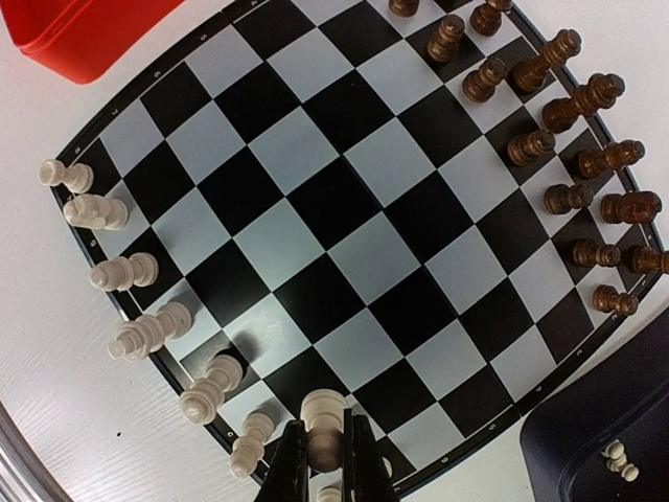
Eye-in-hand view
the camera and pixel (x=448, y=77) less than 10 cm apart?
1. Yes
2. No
2. No
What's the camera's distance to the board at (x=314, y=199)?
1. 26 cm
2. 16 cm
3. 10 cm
2. 16 cm
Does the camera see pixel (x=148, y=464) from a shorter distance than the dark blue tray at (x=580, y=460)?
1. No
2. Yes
1. No
